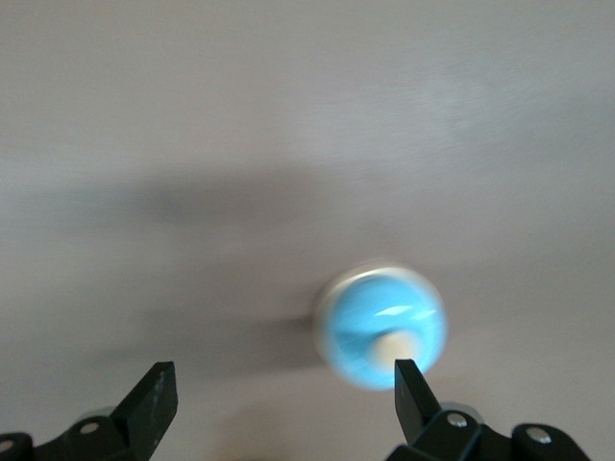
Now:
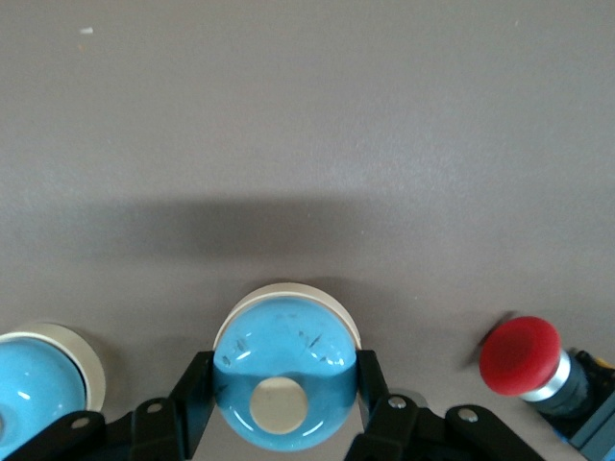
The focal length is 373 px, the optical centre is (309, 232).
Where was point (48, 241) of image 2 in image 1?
[376, 189]
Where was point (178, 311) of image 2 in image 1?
[502, 236]
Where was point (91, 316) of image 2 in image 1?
[421, 253]
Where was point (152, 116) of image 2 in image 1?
[473, 55]
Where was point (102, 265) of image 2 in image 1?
[429, 204]
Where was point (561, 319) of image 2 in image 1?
out of view
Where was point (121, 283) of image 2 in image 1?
[448, 218]
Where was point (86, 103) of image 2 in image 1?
[407, 49]
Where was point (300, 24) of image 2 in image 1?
out of view
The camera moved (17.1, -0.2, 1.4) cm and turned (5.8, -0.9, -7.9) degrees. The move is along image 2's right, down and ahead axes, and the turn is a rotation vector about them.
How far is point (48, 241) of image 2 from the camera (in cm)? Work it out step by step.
Match in image 1: (376, 189)
Lens distortion: small
With the camera's turn undone = (376, 189) rotated by (-5.8, 0.9, 7.9) degrees = (384, 237)
Shift in x = 384 − 48 = 336 px
Pixels from centre = 384 − 309 = 75 px
Depth = (focal length × move right − pixels from centre × move ahead) / shift = (373 × 17.1 − 75 × 1.4) / 336 = (6378.3 − 105) / 336 = 6273.3 / 336 = 18.7 cm
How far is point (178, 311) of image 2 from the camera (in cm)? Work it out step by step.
Match in image 1: (502, 236)
Lens distortion: small
With the camera's turn undone = (502, 236) rotated by (-5.8, 0.9, 7.9) degrees = (506, 301)
Shift in x = 506 − 178 = 328 px
Pixels from centre = 506 − 309 = 197 px
Depth = (focal length × move right − pixels from centre × move ahead) / shift = (373 × 17.1 − 197 × 1.4) / 328 = (6378.3 − 275.8) / 328 = 6102.5 / 328 = 18.6 cm
